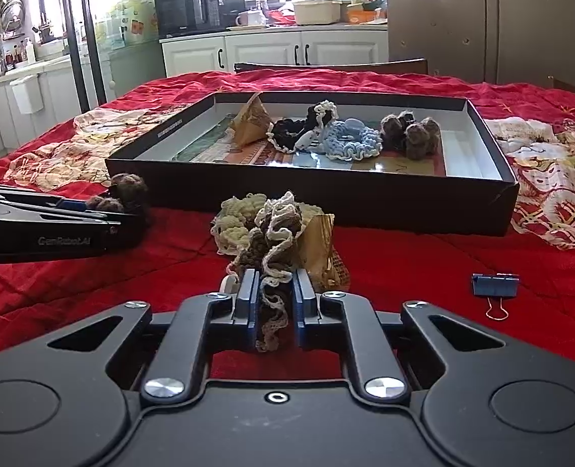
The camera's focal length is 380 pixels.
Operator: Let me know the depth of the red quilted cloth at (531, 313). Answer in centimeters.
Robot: 16.9 centimeters.
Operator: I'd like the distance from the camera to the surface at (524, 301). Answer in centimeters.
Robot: The surface at (524, 301) sits about 17.7 centimeters away.
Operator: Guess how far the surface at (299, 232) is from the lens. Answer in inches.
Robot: Its depth is about 5.9 inches.
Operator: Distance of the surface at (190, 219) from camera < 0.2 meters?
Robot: No.
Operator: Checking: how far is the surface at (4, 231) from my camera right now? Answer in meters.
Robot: That's 0.129 meters.
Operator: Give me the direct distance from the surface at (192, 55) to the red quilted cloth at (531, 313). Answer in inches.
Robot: The distance is about 87.1 inches.
